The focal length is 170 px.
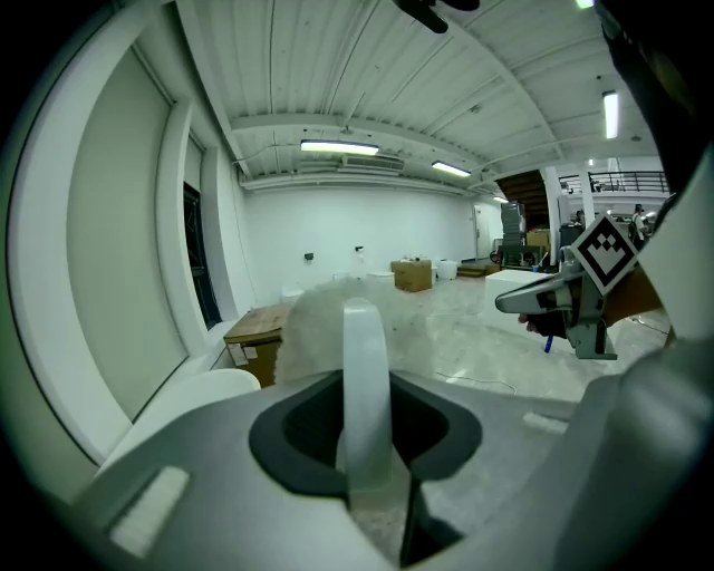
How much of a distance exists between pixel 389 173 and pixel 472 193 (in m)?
2.862

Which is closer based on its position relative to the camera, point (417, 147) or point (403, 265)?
point (417, 147)

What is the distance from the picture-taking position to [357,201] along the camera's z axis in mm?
3269

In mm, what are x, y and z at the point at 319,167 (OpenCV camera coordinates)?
(-641, -2117, 2570)

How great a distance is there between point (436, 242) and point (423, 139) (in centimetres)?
263.5

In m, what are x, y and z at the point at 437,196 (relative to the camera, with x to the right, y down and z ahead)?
(2.184, -2.441, 3.938)

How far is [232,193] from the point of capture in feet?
6.211

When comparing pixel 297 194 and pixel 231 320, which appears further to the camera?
pixel 297 194

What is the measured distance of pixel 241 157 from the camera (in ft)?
5.749

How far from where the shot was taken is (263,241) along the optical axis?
277.3 centimetres

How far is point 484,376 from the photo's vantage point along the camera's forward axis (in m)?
0.978

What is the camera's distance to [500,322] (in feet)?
4.896

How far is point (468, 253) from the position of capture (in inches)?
183.46

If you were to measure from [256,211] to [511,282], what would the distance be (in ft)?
12.590

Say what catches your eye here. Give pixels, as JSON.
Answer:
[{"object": "handle", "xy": [366, 385]}]

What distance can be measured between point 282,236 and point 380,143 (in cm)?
234.1

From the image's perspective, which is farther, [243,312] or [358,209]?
[358,209]

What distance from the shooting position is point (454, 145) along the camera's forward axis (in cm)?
218.8
